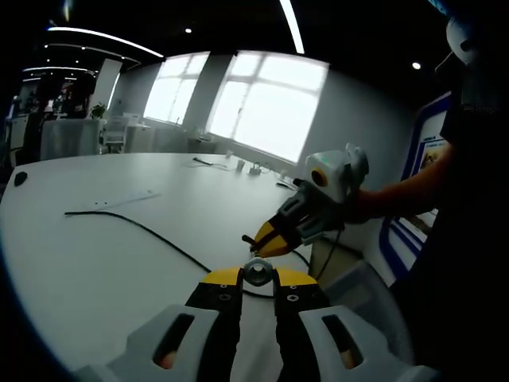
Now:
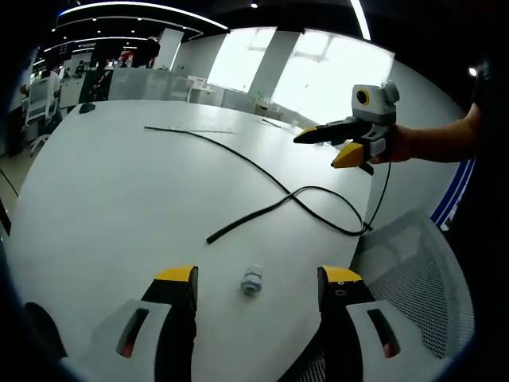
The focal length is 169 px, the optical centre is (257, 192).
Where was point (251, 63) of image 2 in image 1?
[185, 92]
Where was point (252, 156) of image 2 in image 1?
[172, 230]
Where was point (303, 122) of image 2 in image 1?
[238, 149]
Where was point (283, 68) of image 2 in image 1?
[215, 94]
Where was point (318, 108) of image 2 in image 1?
[253, 132]
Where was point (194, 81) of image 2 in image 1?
[129, 118]
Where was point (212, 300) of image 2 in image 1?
out of view
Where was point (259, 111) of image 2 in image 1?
[193, 147]
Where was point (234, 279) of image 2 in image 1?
out of view
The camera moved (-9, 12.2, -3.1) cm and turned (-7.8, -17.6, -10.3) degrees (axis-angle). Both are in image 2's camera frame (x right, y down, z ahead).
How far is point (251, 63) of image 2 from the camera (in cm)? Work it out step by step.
In image 1: (185, 92)
Lens distortion: too large to triangulate
Depth: about 292.6 cm
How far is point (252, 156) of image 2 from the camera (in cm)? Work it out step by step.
In image 1: (172, 230)
Lens distortion: too large to triangulate
Depth: about 50.9 cm
